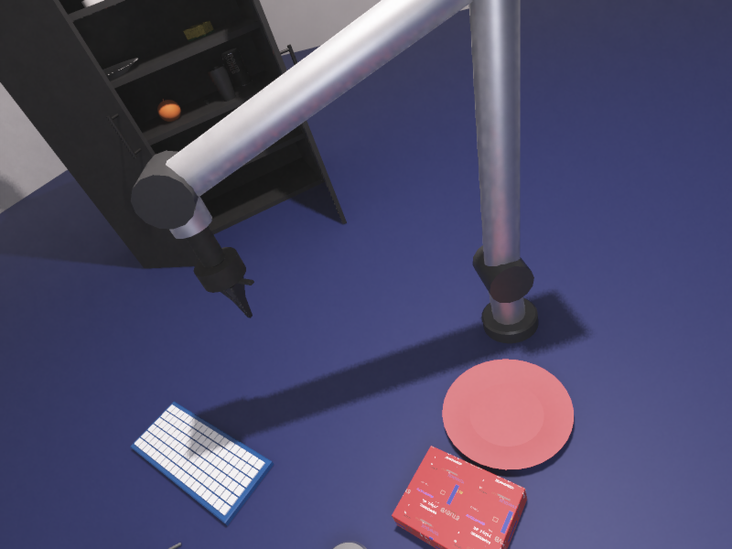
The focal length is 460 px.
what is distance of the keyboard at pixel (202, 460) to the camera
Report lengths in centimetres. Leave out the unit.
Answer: 94.4
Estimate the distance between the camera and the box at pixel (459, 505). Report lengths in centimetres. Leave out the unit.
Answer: 70.7
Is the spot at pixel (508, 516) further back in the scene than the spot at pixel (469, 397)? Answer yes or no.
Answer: No.
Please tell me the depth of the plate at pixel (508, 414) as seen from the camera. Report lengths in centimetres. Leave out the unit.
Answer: 83.3
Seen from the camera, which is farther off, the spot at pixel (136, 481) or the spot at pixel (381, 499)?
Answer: spot at pixel (136, 481)
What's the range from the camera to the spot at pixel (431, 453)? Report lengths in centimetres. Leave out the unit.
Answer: 78.6
